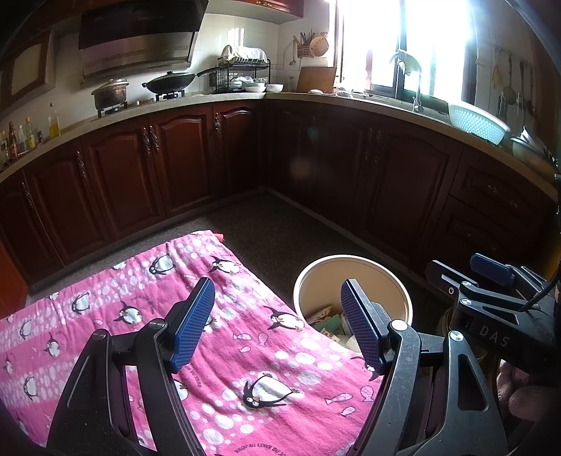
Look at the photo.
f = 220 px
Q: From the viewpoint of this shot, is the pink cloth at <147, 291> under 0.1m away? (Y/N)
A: N
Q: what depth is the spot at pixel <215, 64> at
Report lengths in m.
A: about 1.390m
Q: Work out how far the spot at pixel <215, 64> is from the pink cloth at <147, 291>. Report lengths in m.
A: about 1.891m
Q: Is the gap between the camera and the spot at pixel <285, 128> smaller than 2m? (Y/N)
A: Y
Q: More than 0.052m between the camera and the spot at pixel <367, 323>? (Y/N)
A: Y
